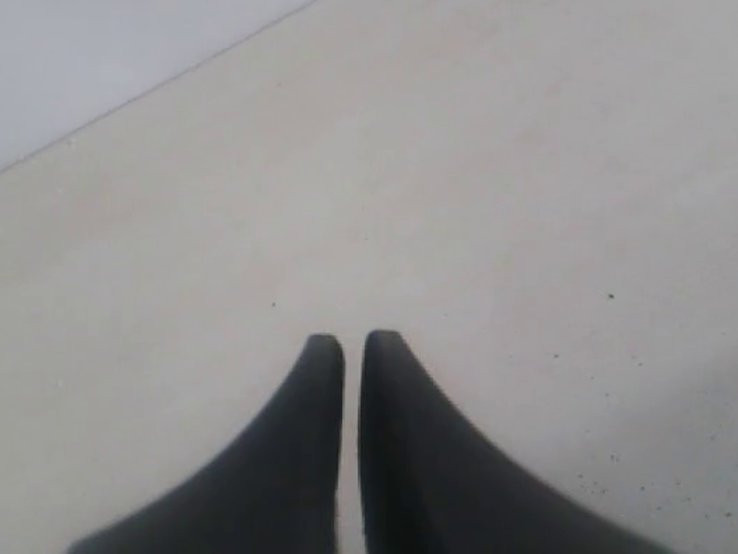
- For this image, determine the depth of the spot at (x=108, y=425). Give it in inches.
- Around 18.2 inches.
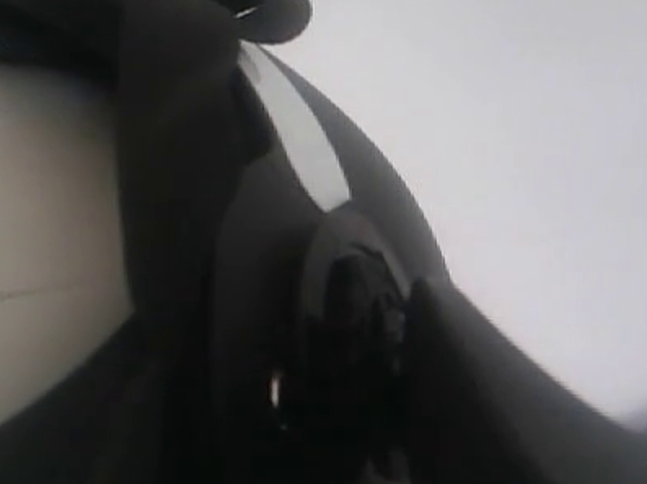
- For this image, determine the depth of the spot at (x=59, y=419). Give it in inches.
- Around 3.0 inches.
